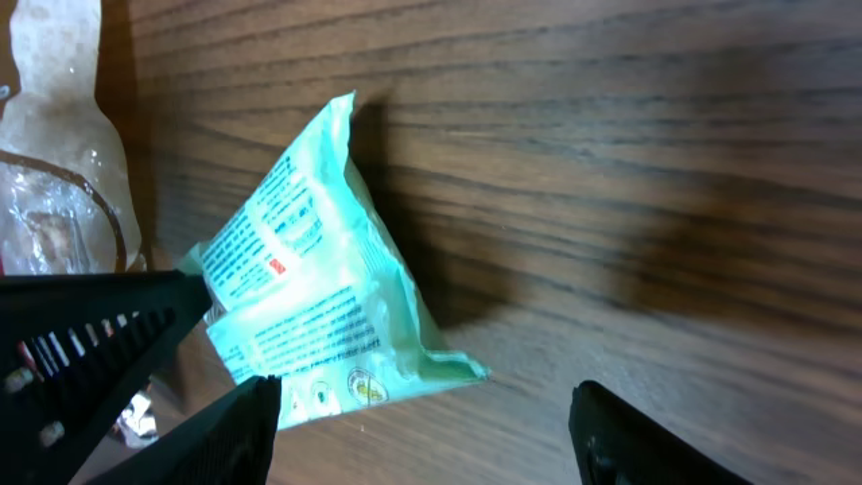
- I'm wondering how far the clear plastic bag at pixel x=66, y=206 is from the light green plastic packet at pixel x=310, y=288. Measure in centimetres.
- Estimated: 14.3 centimeters.
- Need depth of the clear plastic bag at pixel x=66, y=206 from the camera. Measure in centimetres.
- The camera is 18.9 centimeters from the clear plastic bag at pixel x=66, y=206.
